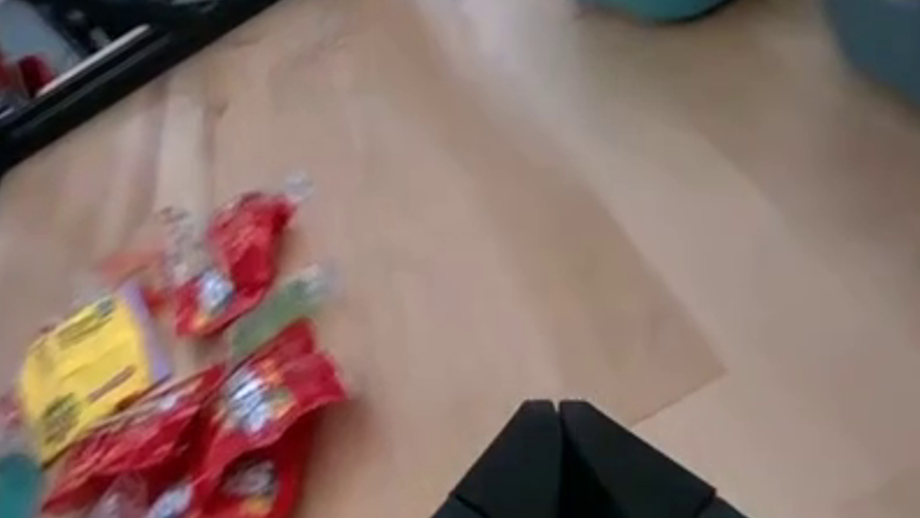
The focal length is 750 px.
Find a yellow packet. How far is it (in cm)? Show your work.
Pixel: (94, 363)
Endpoints: (24, 413), (147, 326)
Size in the image = sqrt((147 - 24)^2 + (413 - 326)^2) = 151 px
Physical size: about 7.4 cm
Distance = focal length * physical size / size in the image = 750 * 7.4 / 151 = 36.8 cm
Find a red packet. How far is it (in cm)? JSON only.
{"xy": [254, 500], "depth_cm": 26.2}
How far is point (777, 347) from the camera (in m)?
0.23
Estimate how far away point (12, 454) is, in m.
0.35
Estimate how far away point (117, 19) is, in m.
0.63
